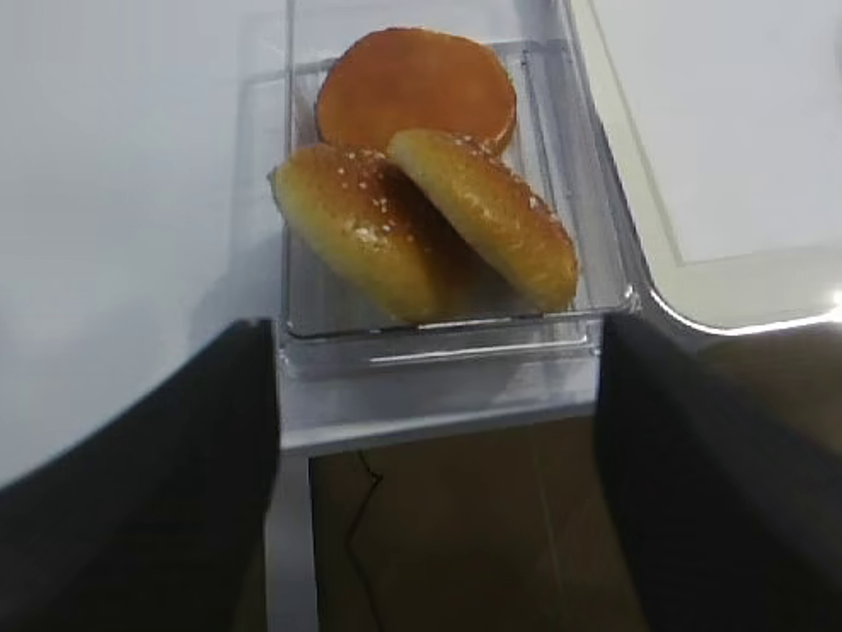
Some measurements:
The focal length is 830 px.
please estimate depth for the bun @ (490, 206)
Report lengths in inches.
It's 11.5 in away.

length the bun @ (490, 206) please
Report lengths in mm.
around 86 mm

